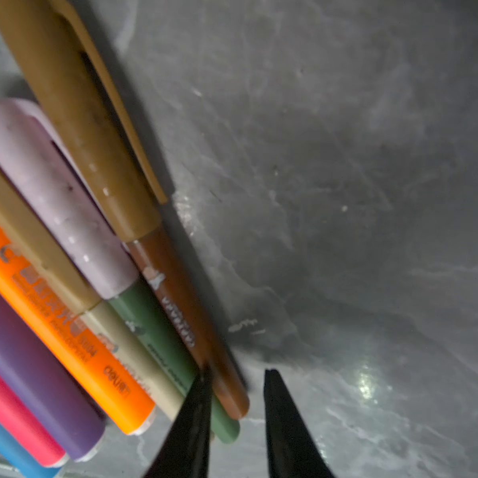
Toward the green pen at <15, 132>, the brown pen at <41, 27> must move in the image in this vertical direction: down.
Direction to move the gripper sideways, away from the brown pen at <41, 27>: right.
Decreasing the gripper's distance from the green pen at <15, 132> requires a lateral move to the left.
